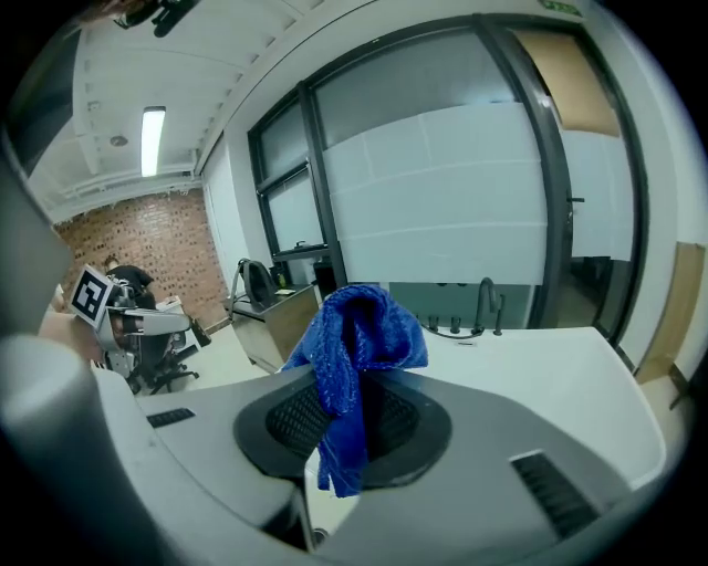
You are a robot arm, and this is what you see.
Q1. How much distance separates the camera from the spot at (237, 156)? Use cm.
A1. About 140.7 cm.

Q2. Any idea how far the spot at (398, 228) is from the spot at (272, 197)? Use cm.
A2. About 145.4 cm.

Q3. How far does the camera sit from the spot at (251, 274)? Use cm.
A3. About 112.2 cm.

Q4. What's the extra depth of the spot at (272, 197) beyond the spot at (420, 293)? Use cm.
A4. About 43.8 cm.

